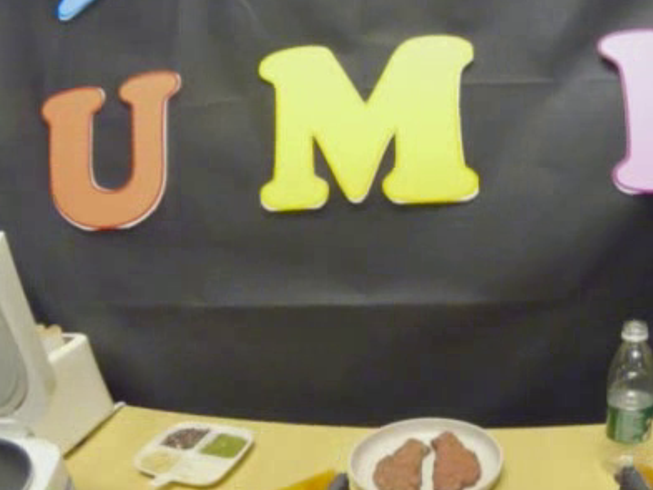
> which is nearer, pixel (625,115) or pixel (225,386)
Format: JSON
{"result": "pixel (625,115)"}
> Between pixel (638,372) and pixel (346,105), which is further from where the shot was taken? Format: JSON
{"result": "pixel (346,105)"}
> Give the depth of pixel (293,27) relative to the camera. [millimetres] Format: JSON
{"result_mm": 853}
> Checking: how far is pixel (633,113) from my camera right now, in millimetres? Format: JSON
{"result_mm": 707}
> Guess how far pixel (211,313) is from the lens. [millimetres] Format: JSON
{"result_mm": 920}
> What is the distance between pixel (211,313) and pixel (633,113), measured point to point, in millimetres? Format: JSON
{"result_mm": 797}
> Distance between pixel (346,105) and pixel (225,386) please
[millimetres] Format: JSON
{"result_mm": 587}
